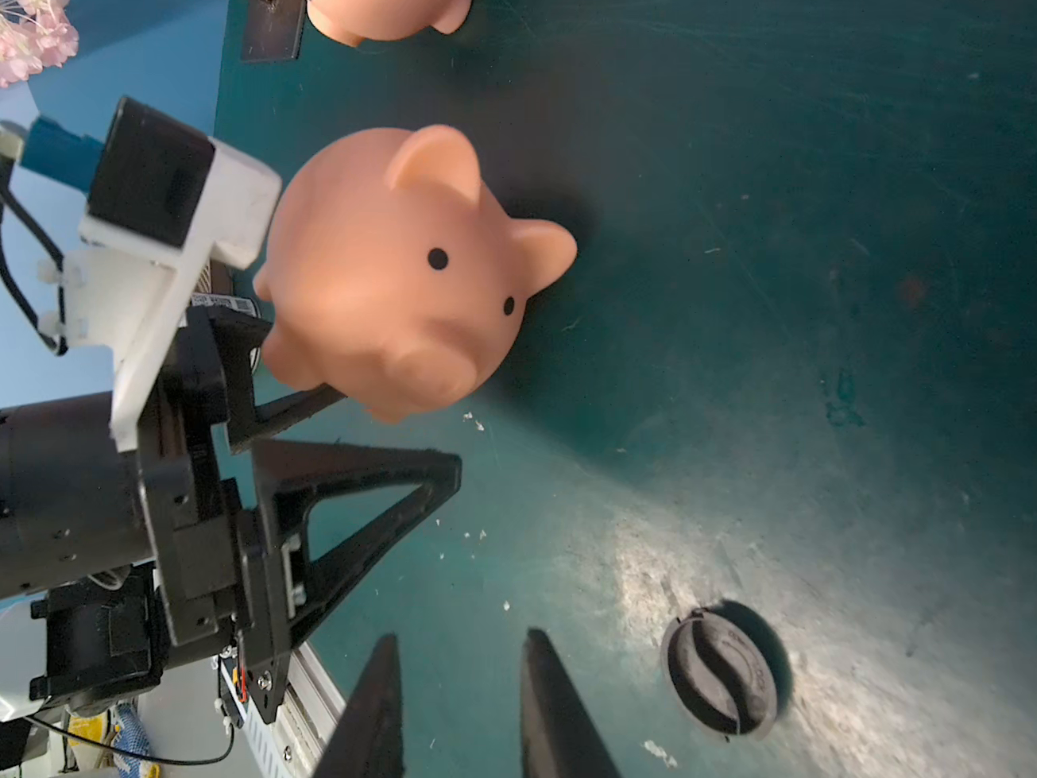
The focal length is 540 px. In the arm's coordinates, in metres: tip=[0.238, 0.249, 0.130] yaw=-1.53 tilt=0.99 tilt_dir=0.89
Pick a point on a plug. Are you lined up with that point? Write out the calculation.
Plug: at (721, 680)
Going straight down, the gripper lands at: (731, 566)
Offset right in the picture: about -0.004 m
Offset up in the picture: about -0.034 m
Picture right, in the arm's axes = (cos(yaw), sin(yaw)) = (cos(-1.53), sin(-1.53)) = (0.041, -0.999)
Picture up, in the arm's axes = (-sin(yaw), cos(yaw)) = (0.999, 0.041)
Move = offset right * picture right + offset up * picture up = -0.004 * (0.041, -0.999) + (-0.034) * (0.999, 0.041) = (-0.034, 0.003) m
Goal = tip + move = (0.238, 0.249) + (-0.034, 0.003) = (0.204, 0.252) m
Length of the move = sqrt((-0.034)^2 + 0.003^2) = 0.034 m
Lined up (within 0.02 m)? 0.034 >= 0.02, so no
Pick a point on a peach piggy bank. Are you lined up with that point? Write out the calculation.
Peach piggy bank: at (394, 276)
Going straight down, the gripper lands at: (731, 566)
Offset right in the picture: about -0.067 m
Offset up in the picture: about 0.088 m
Picture right, in the arm's axes = (cos(yaw), sin(yaw)) = (cos(-1.53), sin(-1.53)) = (0.041, -0.999)
Picture up, in the arm's axes = (-sin(yaw), cos(yaw)) = (0.999, 0.041)
Move = offset right * picture right + offset up * picture up = -0.067 * (0.041, -0.999) + 0.088 * (0.999, 0.041) = (0.085, 0.071) m
Goal = tip + move = (0.238, 0.249) + (0.085, 0.071) = (0.323, 0.320) m
Length of the move = sqrt(0.085^2 + 0.071^2) = 0.111 m
Lined up (within 0.02 m)? 0.111 >= 0.02, so no
